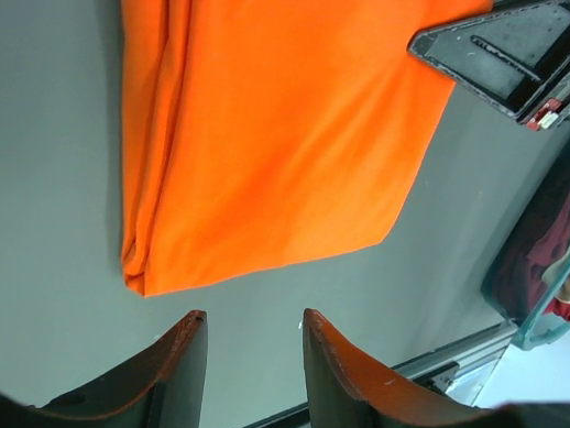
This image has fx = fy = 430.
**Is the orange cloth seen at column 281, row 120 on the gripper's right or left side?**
right

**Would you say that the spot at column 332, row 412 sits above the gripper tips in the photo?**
no

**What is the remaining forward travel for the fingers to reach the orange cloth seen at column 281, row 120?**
130 millimeters

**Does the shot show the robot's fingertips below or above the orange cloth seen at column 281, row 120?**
below

